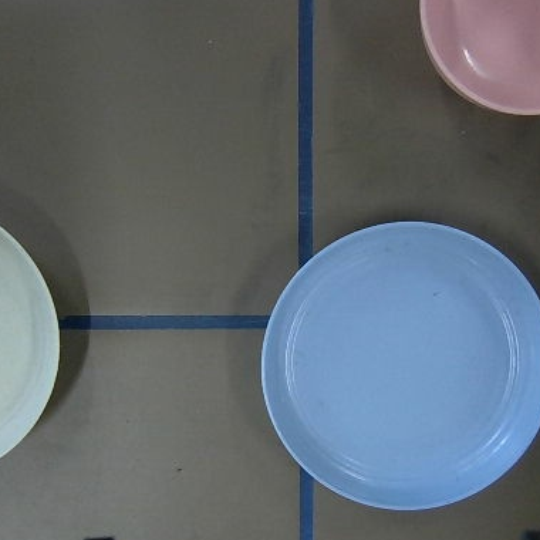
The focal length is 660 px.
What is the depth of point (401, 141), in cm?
47.0
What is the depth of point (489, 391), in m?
0.477
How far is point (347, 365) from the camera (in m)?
0.478
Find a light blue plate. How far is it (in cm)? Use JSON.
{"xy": [409, 343], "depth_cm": 47.6}
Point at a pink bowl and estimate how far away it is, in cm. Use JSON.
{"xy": [526, 41], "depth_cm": 45.6}
